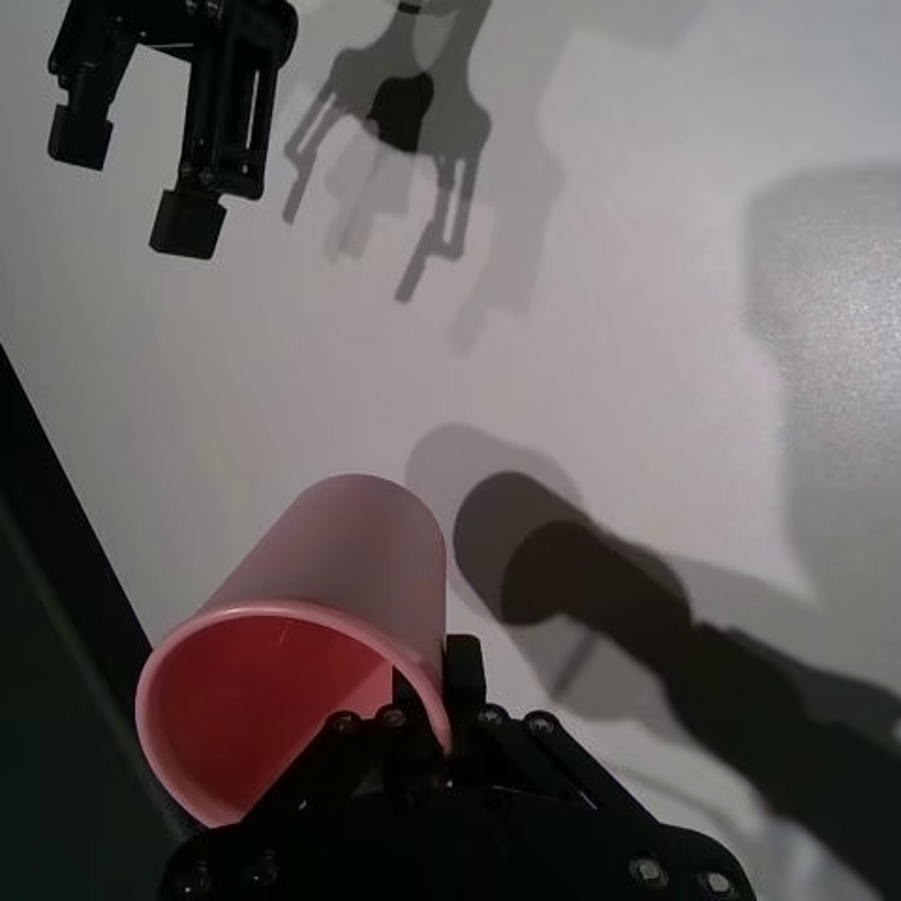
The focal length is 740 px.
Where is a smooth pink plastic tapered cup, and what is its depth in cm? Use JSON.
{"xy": [335, 601], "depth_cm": 14.2}
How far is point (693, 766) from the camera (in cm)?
24.7
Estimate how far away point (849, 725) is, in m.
0.216
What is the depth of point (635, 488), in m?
0.255
